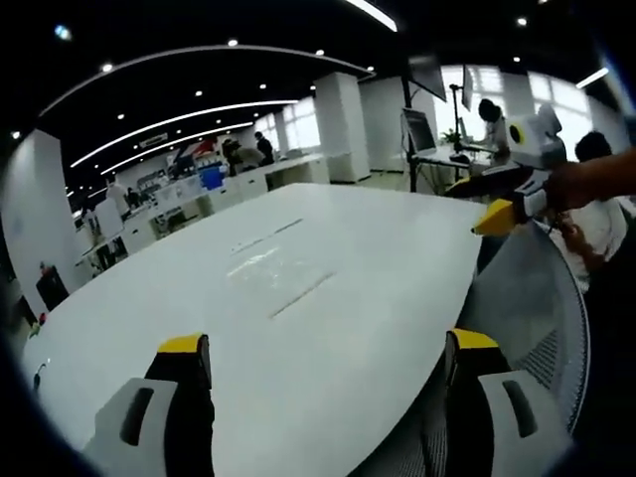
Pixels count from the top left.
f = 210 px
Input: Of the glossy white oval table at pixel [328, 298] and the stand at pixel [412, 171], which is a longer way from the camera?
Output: stand
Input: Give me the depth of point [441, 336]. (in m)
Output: 0.25
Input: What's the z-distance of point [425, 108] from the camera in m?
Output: 3.47
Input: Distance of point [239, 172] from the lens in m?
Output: 3.57
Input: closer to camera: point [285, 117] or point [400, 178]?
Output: point [400, 178]
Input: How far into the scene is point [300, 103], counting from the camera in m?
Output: 4.99
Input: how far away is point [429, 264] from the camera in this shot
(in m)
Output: 0.41
